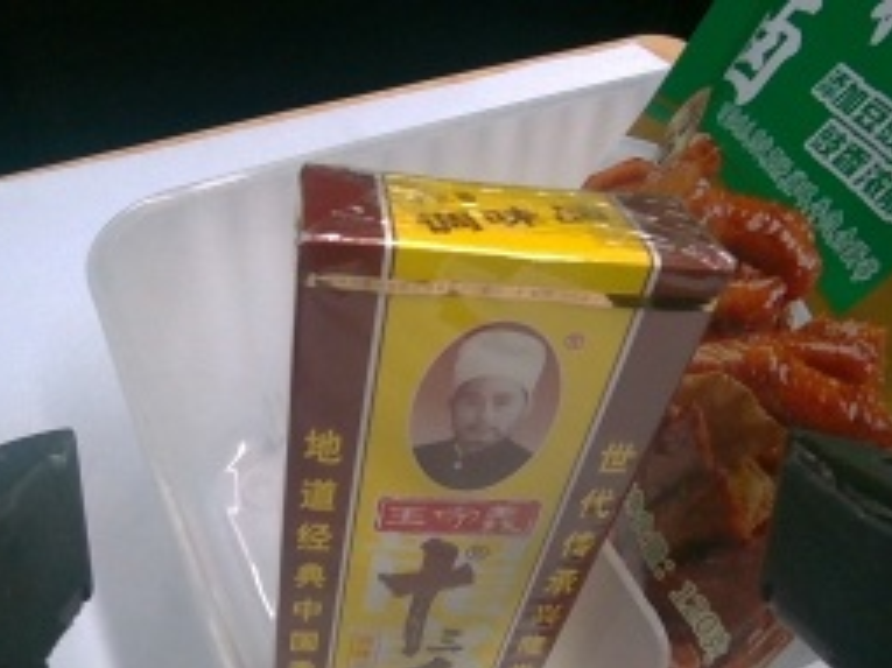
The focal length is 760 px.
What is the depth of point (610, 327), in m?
0.106
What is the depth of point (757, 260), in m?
0.154
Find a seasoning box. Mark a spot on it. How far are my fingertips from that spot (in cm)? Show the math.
Where the fingertips would meet: pixel (419, 463), depth ≈ 11.2 cm
Seasoning box: pixel (501, 313), depth ≈ 10.4 cm
Forward = object depth − fingertip depth = 10.4 − 11.2 = -0.8 cm
Right of the fingertips ≈ 1.1 cm
Down from the fingertips ≈ -2.1 cm
Straight-line distance = √(forward² + right² + down²) = √((-0.8)² + 1.1² + (-2.1)²) = 2.5 cm
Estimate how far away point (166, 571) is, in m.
0.219
